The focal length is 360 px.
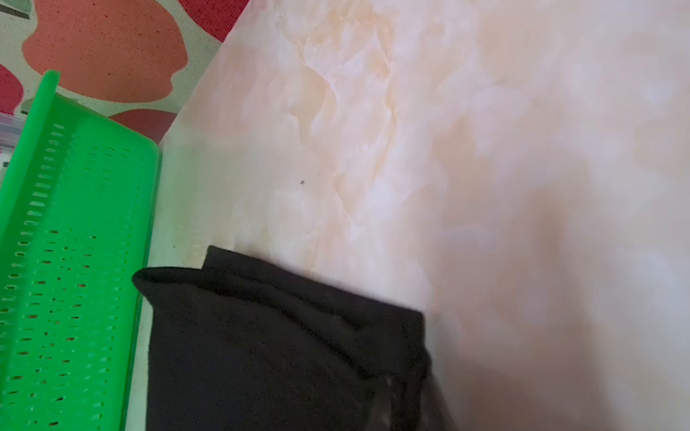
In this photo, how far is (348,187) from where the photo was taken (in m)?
0.145

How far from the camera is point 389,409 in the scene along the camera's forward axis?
3.29 inches

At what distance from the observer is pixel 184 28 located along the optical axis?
15.77 inches

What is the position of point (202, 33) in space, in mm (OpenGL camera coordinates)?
(-148, 184, -406)

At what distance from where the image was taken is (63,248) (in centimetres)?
32.1

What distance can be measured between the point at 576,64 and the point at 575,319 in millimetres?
56

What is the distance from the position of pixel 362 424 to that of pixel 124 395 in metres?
0.288

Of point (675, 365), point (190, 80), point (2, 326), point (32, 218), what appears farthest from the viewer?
point (190, 80)

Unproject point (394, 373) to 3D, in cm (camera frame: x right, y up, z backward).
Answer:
(1.5, -4.2, -10.5)

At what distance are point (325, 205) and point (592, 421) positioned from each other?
11.3cm

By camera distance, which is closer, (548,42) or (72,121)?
(548,42)

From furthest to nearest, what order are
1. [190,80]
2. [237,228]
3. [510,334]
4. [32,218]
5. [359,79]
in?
[190,80], [32,218], [237,228], [359,79], [510,334]

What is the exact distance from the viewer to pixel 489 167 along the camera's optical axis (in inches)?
3.71

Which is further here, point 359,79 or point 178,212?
point 178,212

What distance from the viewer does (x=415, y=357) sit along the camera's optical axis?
4.09 inches

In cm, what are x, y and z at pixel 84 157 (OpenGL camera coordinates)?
(-21.7, 4.8, -34.6)

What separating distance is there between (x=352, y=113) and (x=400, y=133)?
0.109 feet

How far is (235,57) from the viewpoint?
28.6cm

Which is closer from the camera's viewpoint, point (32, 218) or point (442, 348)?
point (442, 348)

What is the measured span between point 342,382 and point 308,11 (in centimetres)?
17.7

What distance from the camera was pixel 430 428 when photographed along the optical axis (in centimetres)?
7.6

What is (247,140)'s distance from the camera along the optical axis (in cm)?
23.7

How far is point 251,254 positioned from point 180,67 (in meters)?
0.339
